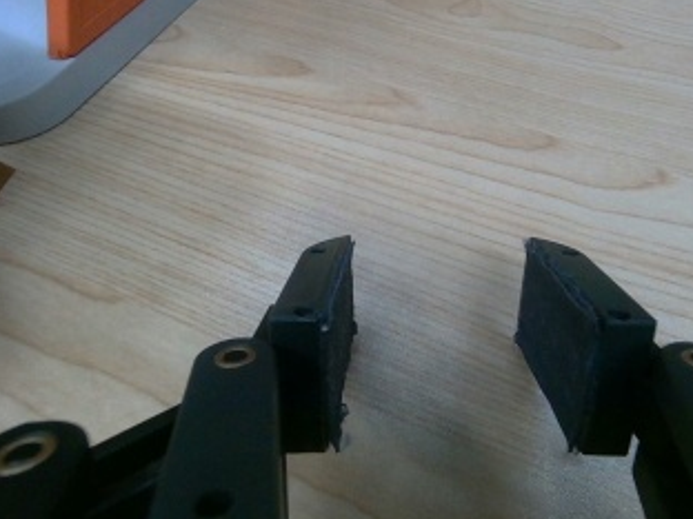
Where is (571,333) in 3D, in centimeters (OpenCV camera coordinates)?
(3.5, 1.2, 7.2)

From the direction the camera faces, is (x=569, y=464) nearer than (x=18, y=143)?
Yes

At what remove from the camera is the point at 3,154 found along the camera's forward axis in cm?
14.8

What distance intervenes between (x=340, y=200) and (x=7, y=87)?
10.1 centimetres

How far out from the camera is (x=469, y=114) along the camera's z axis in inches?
5.86

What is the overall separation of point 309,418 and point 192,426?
2.2 centimetres

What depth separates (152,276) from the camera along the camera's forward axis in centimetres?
12.4

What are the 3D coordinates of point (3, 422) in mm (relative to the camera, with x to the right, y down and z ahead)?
(-71, 34, 107)

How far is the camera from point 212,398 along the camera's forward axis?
62 mm

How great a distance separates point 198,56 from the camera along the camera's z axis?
0.169 meters

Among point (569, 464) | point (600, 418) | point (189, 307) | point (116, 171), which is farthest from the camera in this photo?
point (116, 171)

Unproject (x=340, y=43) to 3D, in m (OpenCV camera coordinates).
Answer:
(-0.002, -0.076, 0.170)

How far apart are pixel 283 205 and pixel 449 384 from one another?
65mm

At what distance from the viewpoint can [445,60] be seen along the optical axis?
16.3 centimetres

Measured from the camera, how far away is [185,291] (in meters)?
0.121

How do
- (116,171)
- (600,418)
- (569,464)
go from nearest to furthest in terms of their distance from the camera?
(600,418) < (569,464) < (116,171)

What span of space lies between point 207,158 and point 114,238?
0.034m

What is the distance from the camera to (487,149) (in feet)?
0.462

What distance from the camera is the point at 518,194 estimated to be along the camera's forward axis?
13.2 centimetres

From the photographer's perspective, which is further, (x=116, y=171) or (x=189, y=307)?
(x=116, y=171)

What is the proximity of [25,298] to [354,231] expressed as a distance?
8.1 centimetres

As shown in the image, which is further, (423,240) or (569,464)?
(423,240)

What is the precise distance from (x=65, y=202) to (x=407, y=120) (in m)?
0.100
